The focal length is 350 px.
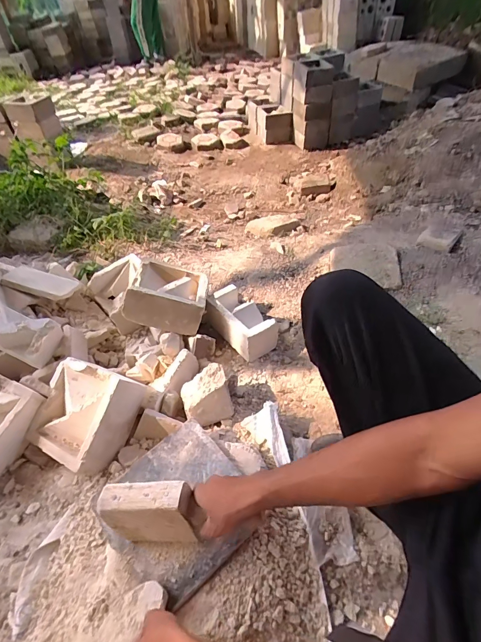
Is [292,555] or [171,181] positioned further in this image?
[171,181]

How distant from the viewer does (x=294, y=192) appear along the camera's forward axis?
201.7 cm

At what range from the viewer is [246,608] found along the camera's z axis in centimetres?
53.2

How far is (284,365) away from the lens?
0.92 m

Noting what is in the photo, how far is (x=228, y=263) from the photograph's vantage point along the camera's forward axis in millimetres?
1220

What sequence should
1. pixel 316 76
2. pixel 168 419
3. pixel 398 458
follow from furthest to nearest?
1. pixel 316 76
2. pixel 168 419
3. pixel 398 458

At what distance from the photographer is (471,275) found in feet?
3.38

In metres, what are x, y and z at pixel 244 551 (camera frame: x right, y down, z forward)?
(0.007, 0.386, 0.583)

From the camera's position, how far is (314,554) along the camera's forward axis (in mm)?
598

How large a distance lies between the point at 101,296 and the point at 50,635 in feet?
2.70

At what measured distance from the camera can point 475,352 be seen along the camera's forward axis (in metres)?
0.85

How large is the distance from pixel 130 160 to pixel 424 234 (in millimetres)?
1963

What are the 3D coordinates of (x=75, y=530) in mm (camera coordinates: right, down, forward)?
(-303, 386, 639)

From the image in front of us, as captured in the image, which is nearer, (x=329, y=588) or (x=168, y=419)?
(x=329, y=588)

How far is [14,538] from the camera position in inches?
26.20

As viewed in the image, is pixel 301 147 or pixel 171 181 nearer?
pixel 171 181

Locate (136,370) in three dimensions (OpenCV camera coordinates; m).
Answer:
(-0.261, 0.125, 0.871)

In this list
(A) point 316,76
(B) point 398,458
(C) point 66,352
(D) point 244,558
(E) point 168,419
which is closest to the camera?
(B) point 398,458

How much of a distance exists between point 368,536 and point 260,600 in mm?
230

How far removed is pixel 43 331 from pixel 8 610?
525 mm

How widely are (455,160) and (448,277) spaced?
38.38 inches

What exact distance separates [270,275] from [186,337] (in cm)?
39.8

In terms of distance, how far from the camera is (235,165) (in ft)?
7.88
